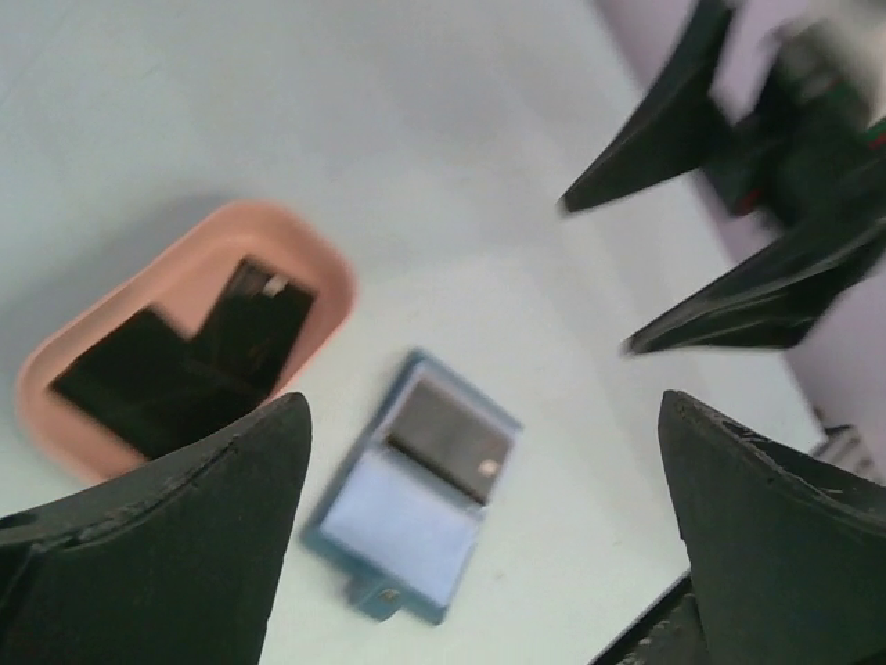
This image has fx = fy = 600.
What is the direct line distance between the pink tray seen at [328, 262] and the card holder seen at [416, 499]? Reply in plain English.
Answer: Taking depth into account, the pink tray and the card holder are 16.6 centimeters apart.
How much jaw opening does the card holder require? Reply in plain English.
Answer: The physical width of the card holder comes out to 10.4 centimeters.
Please tell me how long the card holder is. Reply in plain English.
Answer: Lengthwise, the card holder comes in at around 16.9 centimeters.
What's the camera depth reading for the pink tray? Reply in plain English.
Answer: As far as I can tell, the pink tray is 39.3 centimeters from the camera.
Distance of the card holder from the lens? Reply in plain English.
Answer: The camera is separated from the card holder by 38.9 centimeters.
